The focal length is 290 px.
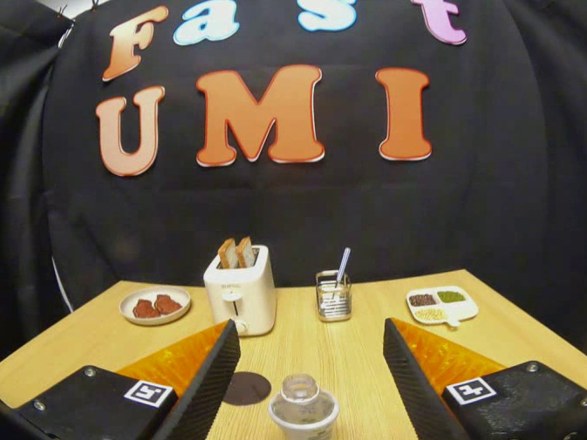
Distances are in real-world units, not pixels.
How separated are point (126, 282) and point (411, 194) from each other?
0.944 metres

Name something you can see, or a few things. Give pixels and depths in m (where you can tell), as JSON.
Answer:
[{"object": "divided dish", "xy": [442, 305], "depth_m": 0.550}, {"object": "toaster", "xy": [241, 290], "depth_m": 0.523}, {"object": "clear glass", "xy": [301, 394]}, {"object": "dark round coaster", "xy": [245, 389], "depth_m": 0.382}, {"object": "table", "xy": [358, 370], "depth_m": 0.416}, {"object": "plate", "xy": [154, 305], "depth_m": 0.642}]

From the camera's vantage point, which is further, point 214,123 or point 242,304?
point 214,123

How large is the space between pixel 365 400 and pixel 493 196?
2.429 ft

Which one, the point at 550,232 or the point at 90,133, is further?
the point at 90,133

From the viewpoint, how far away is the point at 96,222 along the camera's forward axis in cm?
90.7

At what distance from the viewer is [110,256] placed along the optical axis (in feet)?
3.047

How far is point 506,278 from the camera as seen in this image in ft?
2.461

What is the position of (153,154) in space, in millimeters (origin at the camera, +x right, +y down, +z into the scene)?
(-456, -234, 821)

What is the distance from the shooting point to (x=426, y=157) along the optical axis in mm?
719

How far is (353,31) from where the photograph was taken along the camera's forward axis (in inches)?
26.52

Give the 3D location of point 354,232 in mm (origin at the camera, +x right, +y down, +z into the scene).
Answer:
(168, 40, 779)

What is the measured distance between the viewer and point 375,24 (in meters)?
0.661

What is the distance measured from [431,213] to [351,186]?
0.814 feet

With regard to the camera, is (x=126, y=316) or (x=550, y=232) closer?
(x=126, y=316)

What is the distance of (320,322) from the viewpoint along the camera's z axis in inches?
23.11

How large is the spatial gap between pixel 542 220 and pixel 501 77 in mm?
575

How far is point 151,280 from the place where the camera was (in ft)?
3.011
